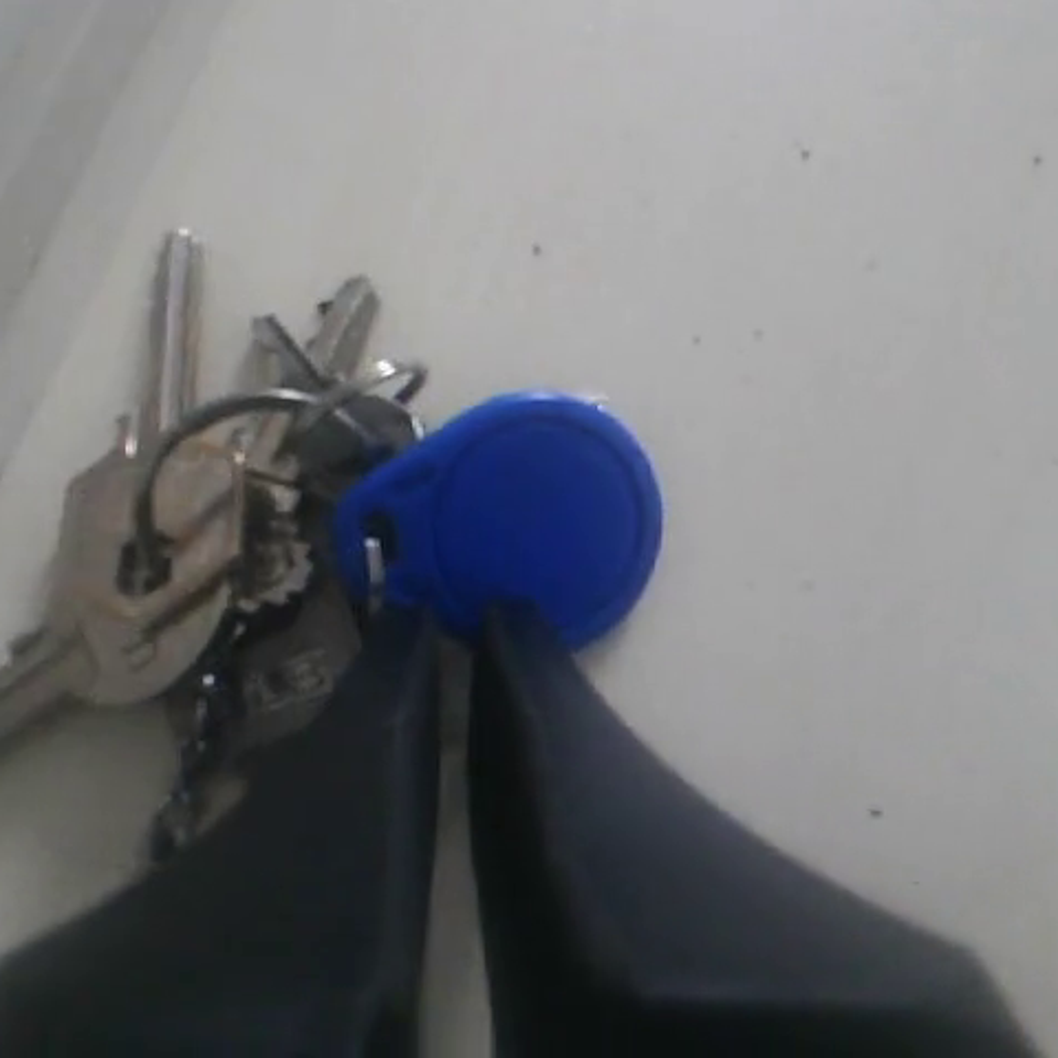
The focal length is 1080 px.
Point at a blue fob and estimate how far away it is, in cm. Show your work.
Pixel: (527, 501)
Edge pixels: (344, 498), (660, 529)
Apparent size = sqrt((660 - 344)^2 + (529 - 498)^2) = 318 px
True size: about 3.7 cm
Depth = focal length * true size / apparent size = 1080 * 3.7 / 318 = 12.6 cm
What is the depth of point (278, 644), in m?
0.13
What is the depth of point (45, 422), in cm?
14.0
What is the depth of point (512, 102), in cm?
14.8
